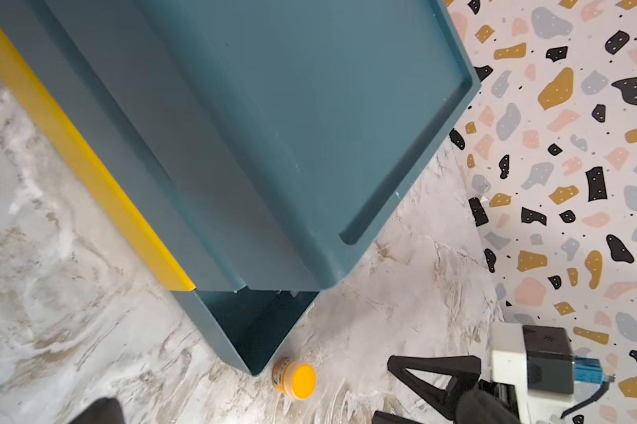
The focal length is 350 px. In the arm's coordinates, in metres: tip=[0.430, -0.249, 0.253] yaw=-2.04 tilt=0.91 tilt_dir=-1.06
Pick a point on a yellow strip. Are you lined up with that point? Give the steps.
Yellow strip: at (79, 151)
Where the gripper would land if lowered vertically: (122, 346)
Offset right in the image ~ -0.052 m
Offset up in the image ~ 0.124 m
Image right, in the arm's axes = (cos(yaw), sin(yaw)) = (cos(-2.04), sin(-2.04)) = (-0.452, -0.892)
Image up, in the arm's axes = (-sin(yaw), cos(yaw)) = (0.892, -0.452)
Move = offset right * image right + offset up * image up = -0.052 * (-0.452, -0.892) + 0.124 * (0.892, -0.452) = (0.134, -0.010) m
Target = tip + move = (0.430, -0.249) + (0.134, -0.010) = (0.564, -0.259) m
Distance to move = sqrt(0.134**2 + (-0.010)**2) = 0.134 m
Lined up (within 0.02 m)? 0.134 >= 0.02, so no
